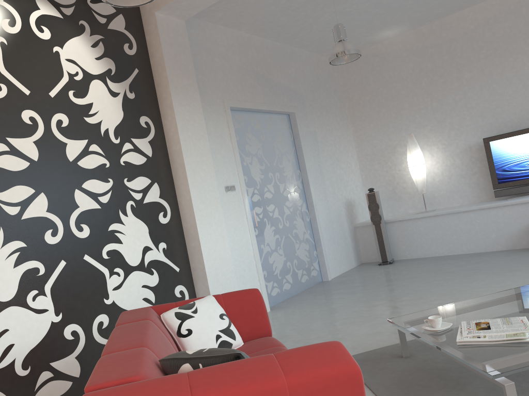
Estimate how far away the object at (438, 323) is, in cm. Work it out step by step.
Endpoints: (424, 320), (450, 327)
Real size: about 16.5 cm
Size in the image = sqrt((450 - 424)^2 + (327 - 320)^2) = 27 px
Focal length: about 460 px
Distance from the camera = focal length * real size / size in the image = 460 * 16.5 / 27 = 281.1 cm
